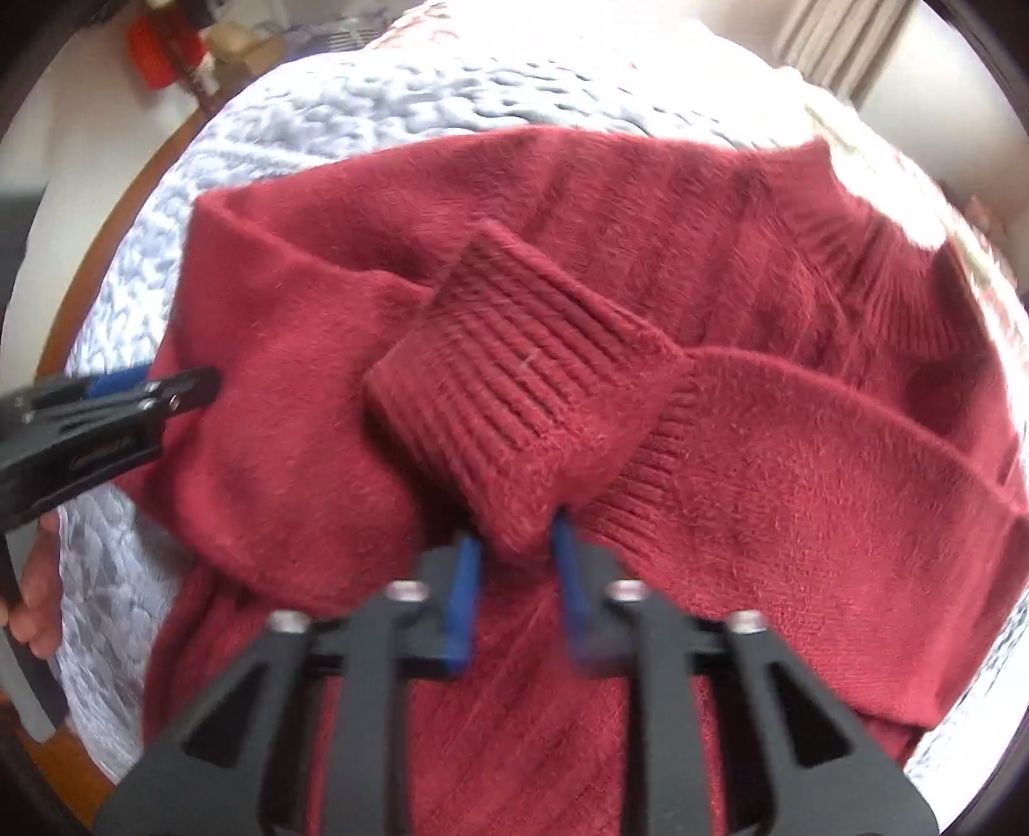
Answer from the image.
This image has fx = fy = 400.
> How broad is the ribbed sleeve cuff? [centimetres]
8.2cm
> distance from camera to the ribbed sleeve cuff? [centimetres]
11.0cm
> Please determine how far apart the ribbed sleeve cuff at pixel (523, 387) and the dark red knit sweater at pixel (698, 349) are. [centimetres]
6.9cm
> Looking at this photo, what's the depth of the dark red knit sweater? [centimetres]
13.0cm
